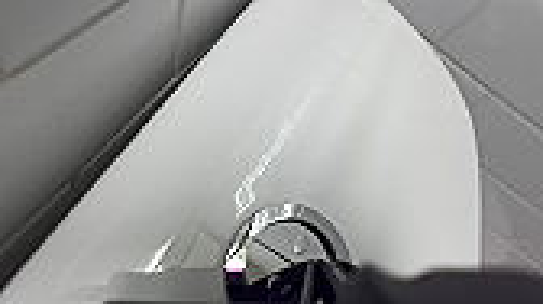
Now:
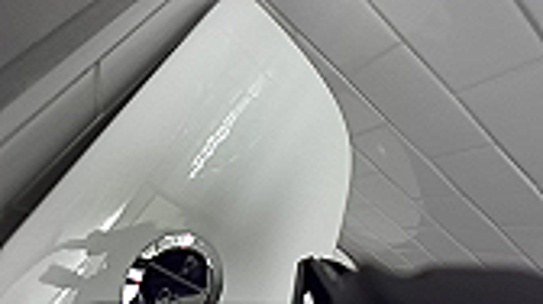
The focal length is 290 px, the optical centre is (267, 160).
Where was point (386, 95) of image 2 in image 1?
[487, 57]
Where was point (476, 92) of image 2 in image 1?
out of view
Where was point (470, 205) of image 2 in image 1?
out of view
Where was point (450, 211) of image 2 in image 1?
out of view
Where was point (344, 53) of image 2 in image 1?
[431, 12]
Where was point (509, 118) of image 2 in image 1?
out of view
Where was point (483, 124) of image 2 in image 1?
out of view
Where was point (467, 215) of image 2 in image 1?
out of view
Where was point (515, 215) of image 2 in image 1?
out of view
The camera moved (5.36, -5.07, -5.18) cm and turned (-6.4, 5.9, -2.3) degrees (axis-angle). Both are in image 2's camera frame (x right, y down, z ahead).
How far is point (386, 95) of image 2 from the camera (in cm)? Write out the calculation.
Match in image 1: (487, 57)
Lens distortion: small
Corrected for the turn = (487, 57) rotated by (6.4, -5.9, 2.3) degrees = (456, 36)
Parallax in x = 456 - 386 = 70 px
Pixels from centre = 456 - 267 = 189 px
Depth = (focal length * move right - pixels from centre * move ahead) / parallax = (290 * 5.36 - 189 * (-5.18)) / 70 = (1554.4 - (-979.02)) / 70 = 2533.42 / 70 = 36.2 cm
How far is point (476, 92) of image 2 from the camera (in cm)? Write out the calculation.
Match in image 1: out of view, so can't triangulate
Depth ≈ 29.9 cm
